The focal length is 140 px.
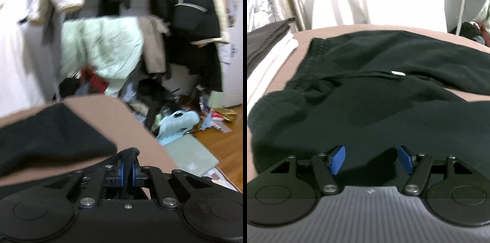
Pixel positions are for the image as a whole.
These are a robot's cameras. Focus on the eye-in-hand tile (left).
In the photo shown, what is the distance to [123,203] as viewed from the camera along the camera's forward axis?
0.181 feet

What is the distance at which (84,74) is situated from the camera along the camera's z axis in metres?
0.784

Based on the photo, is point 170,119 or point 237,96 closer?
point 170,119

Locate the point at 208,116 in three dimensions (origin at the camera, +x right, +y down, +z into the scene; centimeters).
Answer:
(90.3, -6.6, 124.9)

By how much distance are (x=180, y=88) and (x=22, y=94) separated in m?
1.177

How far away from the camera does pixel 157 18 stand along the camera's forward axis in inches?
27.17

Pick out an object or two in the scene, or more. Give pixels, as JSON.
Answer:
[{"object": "trousers", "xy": [41, 138]}]

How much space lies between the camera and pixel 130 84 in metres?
1.015

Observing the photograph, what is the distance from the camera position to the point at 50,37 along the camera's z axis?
53.1 centimetres

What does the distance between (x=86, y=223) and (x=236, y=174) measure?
1.201 metres

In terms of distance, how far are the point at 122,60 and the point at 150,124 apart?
1.621ft

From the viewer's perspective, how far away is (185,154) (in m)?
0.922

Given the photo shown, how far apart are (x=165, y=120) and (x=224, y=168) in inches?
25.00

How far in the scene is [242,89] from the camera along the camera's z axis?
5.144 ft

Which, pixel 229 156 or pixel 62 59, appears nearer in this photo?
pixel 62 59

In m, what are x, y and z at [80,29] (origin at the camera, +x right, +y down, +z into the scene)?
(-0.224, -0.491, 0.608)

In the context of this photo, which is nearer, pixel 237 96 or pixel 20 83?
pixel 20 83

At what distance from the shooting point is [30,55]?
651mm
